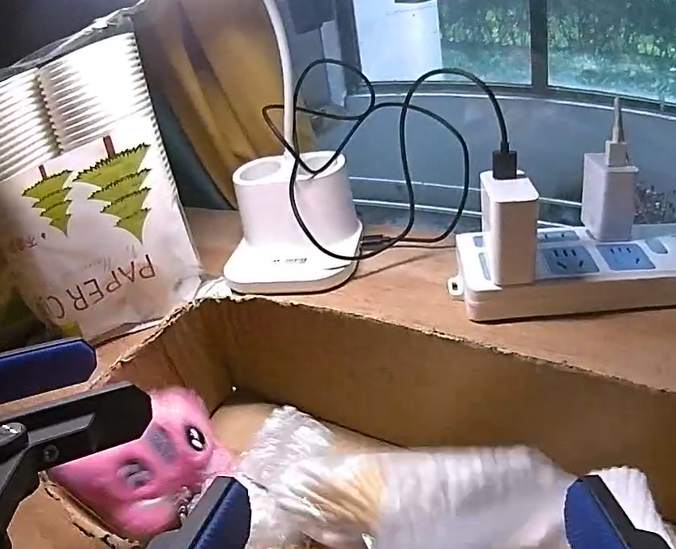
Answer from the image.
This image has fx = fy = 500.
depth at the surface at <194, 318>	0.252 m
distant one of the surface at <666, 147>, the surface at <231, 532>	the surface at <666, 147>
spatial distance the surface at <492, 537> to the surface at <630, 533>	0.068 m
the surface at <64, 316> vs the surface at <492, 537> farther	the surface at <64, 316>
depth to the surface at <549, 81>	0.436 m
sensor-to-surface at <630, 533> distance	0.074 m
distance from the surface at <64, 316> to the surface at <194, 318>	0.148 m
